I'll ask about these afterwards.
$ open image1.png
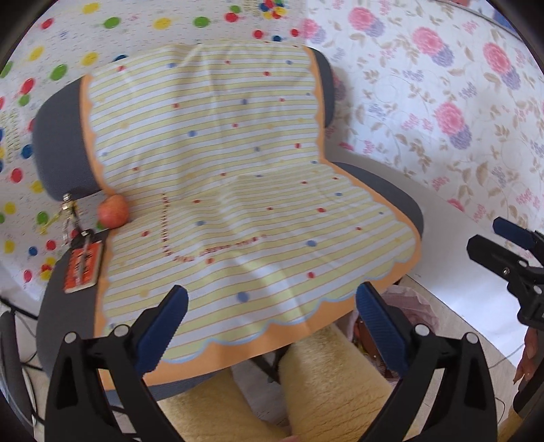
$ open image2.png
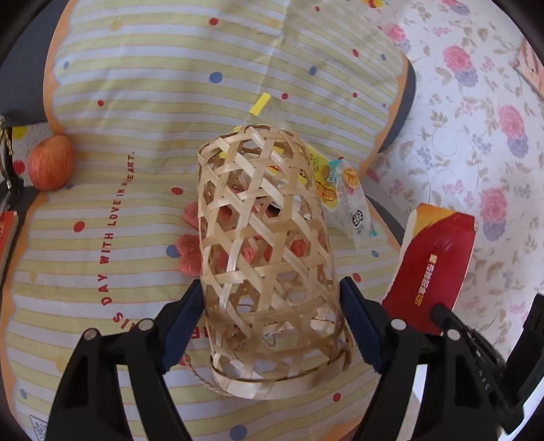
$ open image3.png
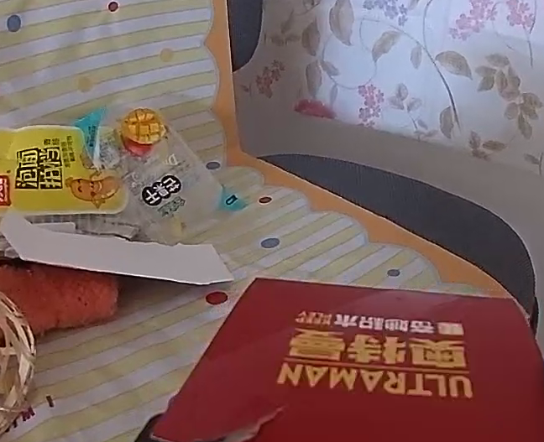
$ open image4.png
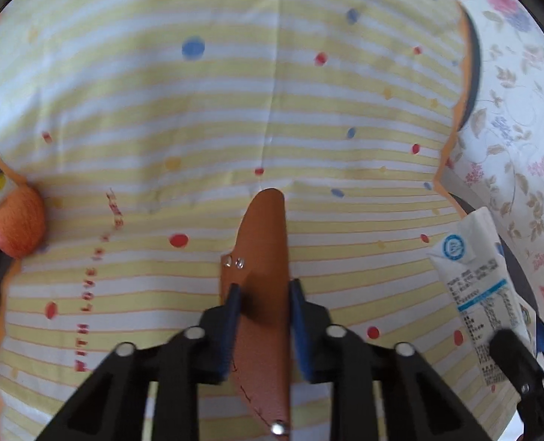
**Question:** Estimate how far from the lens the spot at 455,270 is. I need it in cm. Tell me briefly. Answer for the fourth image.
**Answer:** Estimated at 18.4 cm.

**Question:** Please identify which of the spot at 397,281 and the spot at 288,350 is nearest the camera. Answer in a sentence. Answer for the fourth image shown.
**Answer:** That would be the spot at 288,350.

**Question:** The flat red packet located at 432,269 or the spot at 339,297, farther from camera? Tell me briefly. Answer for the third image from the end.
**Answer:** Farther: the flat red packet located at 432,269

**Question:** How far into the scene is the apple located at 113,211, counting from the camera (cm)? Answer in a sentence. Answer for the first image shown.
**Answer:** It's 34.1 cm away.

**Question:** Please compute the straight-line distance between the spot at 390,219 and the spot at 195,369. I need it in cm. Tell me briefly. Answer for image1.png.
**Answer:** 40.6 cm

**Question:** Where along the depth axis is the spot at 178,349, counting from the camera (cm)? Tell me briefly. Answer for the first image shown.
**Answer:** Somewhere near 19.5 cm.

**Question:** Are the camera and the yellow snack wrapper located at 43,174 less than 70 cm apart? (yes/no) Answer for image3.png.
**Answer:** yes

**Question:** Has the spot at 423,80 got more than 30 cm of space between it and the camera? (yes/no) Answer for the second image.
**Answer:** yes

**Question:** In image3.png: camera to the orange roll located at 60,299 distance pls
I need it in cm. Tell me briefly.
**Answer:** 30.8 cm.

